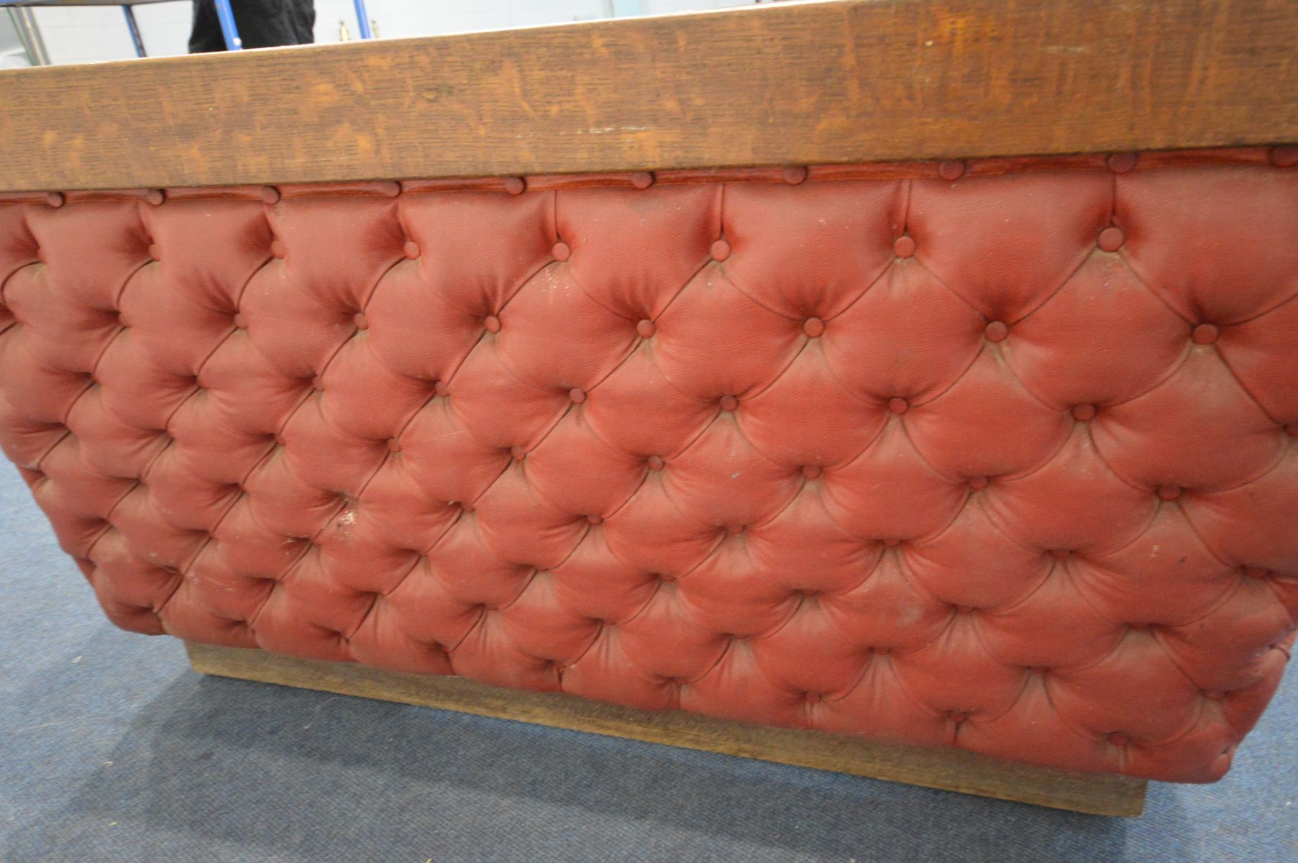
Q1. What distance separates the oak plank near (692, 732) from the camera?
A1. Looking through the camera, the oak plank near (692, 732) is about 125 centimetres away.

